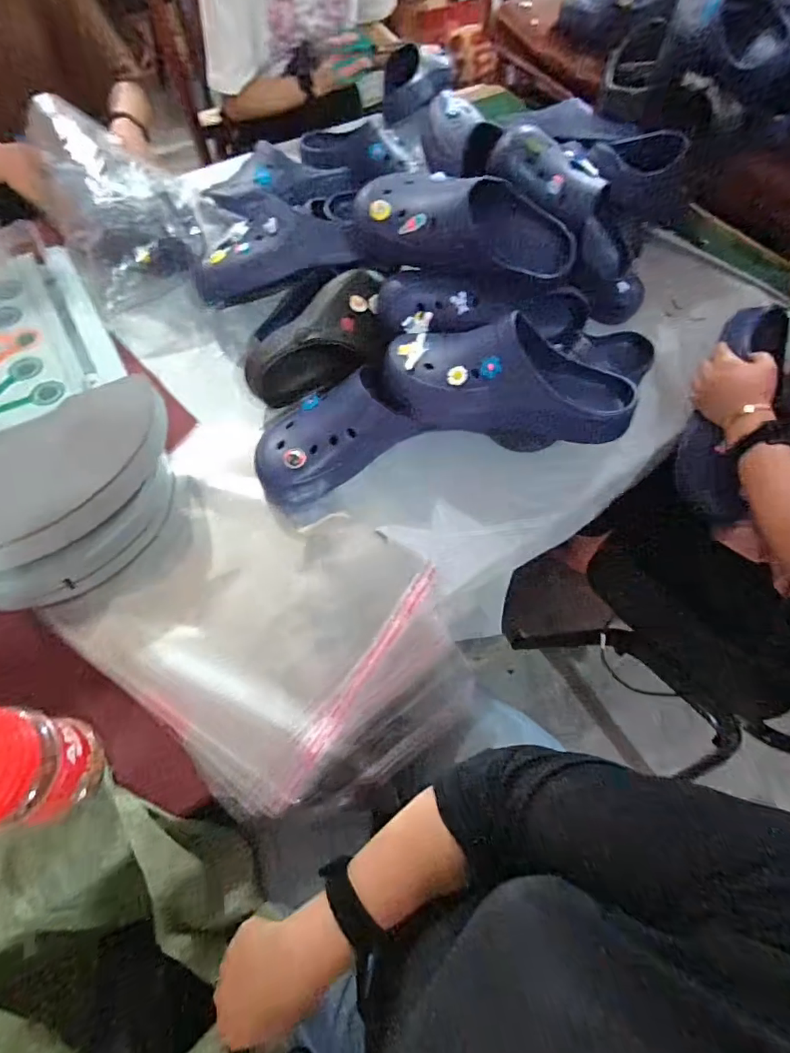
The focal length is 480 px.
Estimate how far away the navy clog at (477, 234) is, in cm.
62.5
